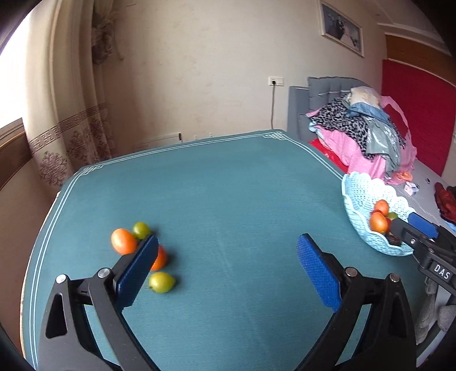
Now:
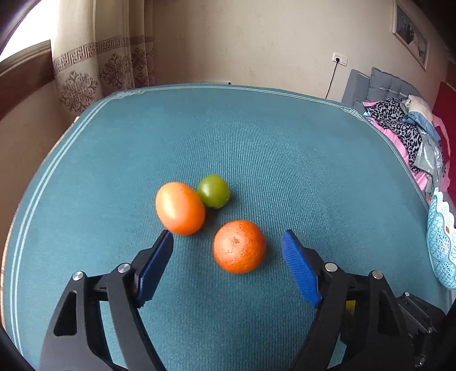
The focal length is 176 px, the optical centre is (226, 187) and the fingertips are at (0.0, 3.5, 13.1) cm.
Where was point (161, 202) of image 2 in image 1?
[114, 240]
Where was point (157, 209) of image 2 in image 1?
[113, 244]
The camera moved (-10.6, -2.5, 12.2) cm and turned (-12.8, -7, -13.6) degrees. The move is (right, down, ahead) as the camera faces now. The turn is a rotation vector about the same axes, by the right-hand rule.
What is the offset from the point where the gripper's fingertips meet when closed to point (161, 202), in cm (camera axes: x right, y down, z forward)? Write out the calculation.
Match in image 1: (114, 240)
Lens distortion: too large to triangulate
Estimated depth: about 12.5 cm
Right of the camera: about -4.8 cm
Down from the camera: about 1.2 cm
Offset = (right, down, depth) - fingertips = (-4.8, 1.2, 12.5) - (0.0, 3.5, 13.1) = (-4.8, -2.3, -0.6) cm
Between the fingers? no
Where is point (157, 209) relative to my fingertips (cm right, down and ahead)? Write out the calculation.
Match in image 1: (113, 244)
Lens distortion: too large to triangulate
Estimated depth: about 12.7 cm
Right of the camera: about -5.3 cm
Down from the camera: about 1.7 cm
Offset = (right, down, depth) - fingertips = (-5.3, 1.7, 12.7) - (0.0, 3.5, 13.1) = (-5.3, -1.8, -0.4) cm
Between the fingers? no
